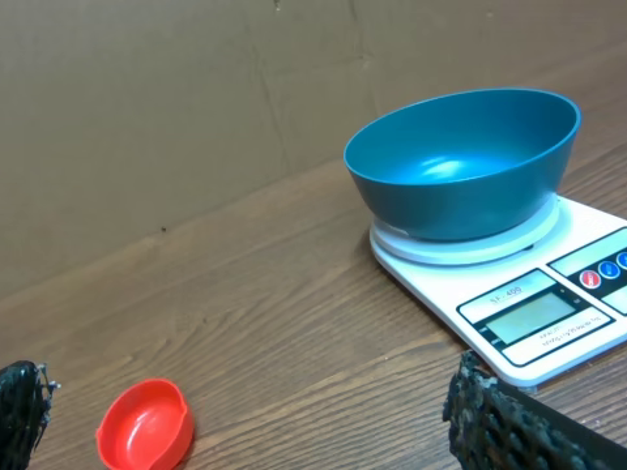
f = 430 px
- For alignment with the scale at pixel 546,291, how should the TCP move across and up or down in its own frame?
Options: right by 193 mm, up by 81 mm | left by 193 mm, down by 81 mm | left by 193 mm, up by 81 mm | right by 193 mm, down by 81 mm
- right by 193 mm, down by 81 mm
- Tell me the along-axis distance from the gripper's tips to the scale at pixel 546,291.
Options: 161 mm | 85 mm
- 161 mm
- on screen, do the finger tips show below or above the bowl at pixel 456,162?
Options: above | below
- below
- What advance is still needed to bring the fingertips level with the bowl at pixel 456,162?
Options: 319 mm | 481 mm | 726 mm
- 319 mm
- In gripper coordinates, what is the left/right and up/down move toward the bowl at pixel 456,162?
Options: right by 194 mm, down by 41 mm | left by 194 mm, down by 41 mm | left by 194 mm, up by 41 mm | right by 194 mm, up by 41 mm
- right by 194 mm, down by 41 mm
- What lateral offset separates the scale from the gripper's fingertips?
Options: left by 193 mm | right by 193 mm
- right by 193 mm
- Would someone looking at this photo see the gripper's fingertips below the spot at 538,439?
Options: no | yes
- no
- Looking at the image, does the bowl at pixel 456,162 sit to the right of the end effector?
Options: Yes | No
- Yes
